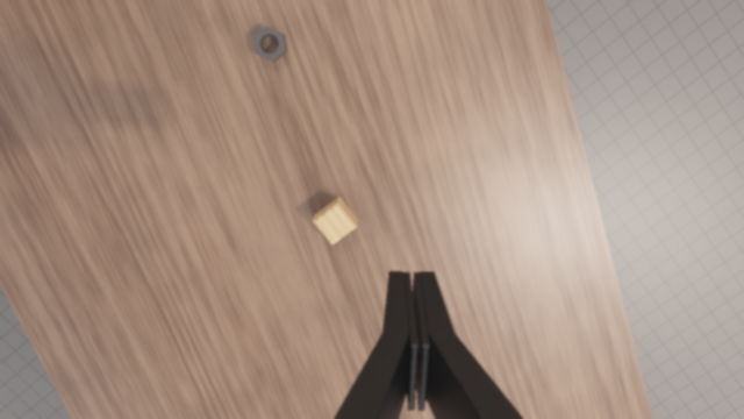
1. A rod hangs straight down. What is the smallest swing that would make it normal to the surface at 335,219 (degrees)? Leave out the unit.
0
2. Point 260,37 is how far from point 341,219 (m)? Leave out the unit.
0.11
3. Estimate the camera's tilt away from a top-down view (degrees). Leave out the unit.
13
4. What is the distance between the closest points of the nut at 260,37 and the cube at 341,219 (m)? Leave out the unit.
0.08
